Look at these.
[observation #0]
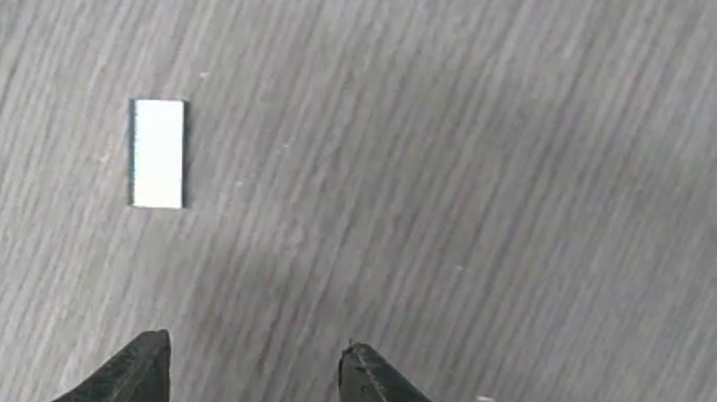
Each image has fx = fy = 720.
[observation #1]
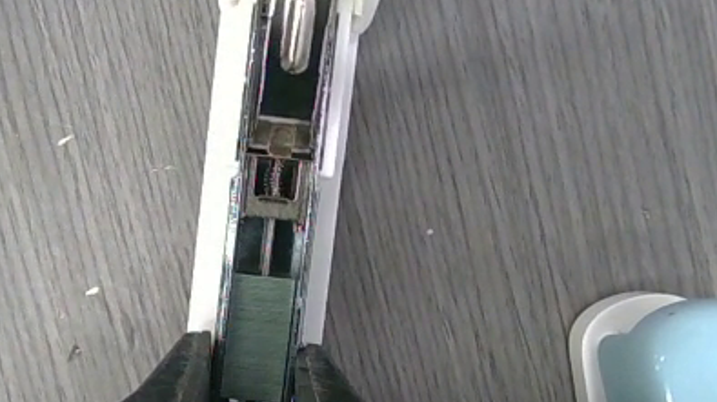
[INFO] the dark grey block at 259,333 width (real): 1.2 cm.
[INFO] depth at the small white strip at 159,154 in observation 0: 16.8 cm.
